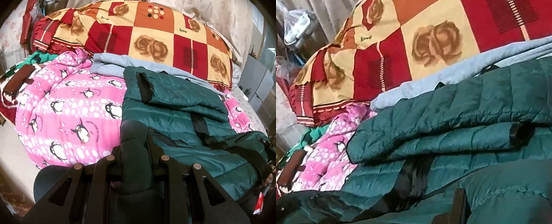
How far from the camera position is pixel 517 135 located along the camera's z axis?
25.7 cm

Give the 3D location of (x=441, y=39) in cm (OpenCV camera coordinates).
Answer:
(7.7, -23.0, 70.8)

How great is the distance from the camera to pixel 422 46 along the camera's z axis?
0.77 m

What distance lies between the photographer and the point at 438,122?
32.6 centimetres

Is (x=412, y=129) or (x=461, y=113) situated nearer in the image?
(x=461, y=113)

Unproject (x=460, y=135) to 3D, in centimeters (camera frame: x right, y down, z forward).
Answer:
(6.3, 3.1, 30.5)

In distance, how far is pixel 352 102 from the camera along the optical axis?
35.02 inches

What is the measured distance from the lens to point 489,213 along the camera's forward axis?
8.7cm

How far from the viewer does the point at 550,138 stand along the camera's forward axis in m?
0.24

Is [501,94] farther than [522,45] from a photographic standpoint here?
No

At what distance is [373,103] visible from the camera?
0.85m

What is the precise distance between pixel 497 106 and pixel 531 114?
44 mm

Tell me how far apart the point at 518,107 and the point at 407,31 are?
2.088 feet

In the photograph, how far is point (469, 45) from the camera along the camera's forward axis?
64.0 centimetres

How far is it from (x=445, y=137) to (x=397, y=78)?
21.94 inches

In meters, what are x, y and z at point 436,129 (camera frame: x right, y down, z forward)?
(0.033, 0.024, 0.330)

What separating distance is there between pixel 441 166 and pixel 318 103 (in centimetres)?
74.3

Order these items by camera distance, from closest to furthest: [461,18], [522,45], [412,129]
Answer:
1. [412,129]
2. [522,45]
3. [461,18]

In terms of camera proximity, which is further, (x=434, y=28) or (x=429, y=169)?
(x=434, y=28)

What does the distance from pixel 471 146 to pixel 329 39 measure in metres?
1.38

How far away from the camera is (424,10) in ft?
2.44

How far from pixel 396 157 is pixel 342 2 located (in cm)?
121.5

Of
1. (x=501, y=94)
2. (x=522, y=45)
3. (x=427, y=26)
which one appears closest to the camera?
(x=501, y=94)
